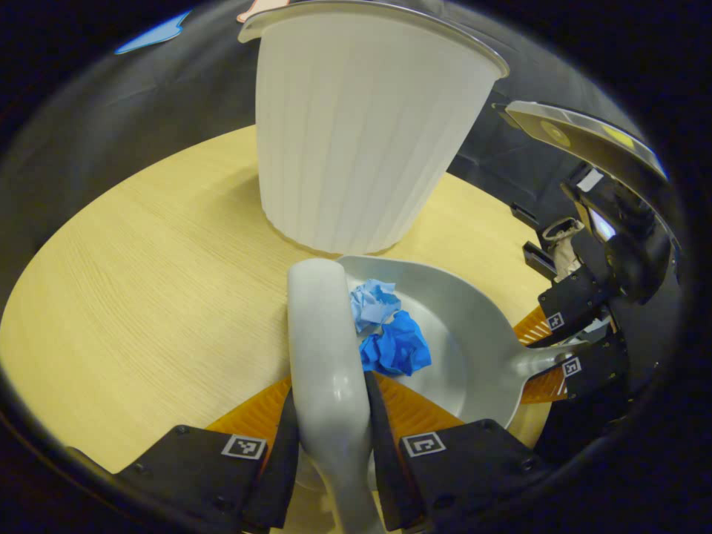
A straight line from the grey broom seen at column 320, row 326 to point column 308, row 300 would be 2.0 centimetres long.
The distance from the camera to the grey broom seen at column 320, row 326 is 12.7 centimetres.
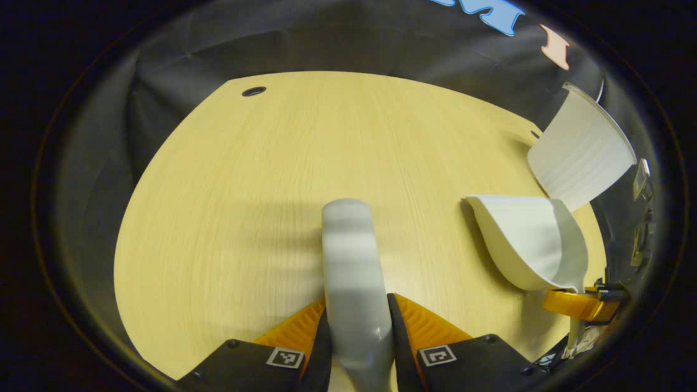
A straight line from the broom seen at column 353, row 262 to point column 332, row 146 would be 22.6 centimetres long.
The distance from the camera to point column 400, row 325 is 9.2 centimetres.
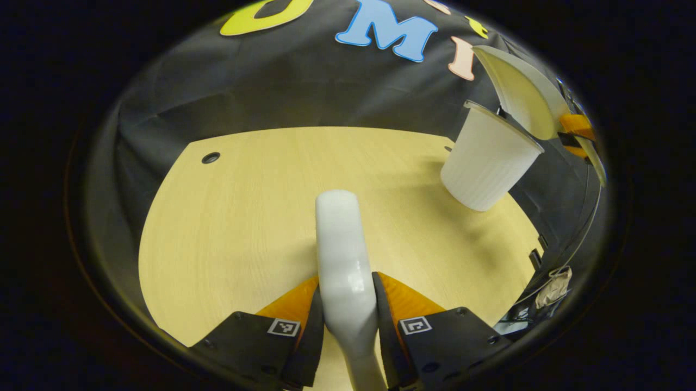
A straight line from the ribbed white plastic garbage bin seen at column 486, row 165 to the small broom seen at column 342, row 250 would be 41.8 centimetres long.
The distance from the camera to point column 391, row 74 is 44.8 centimetres.
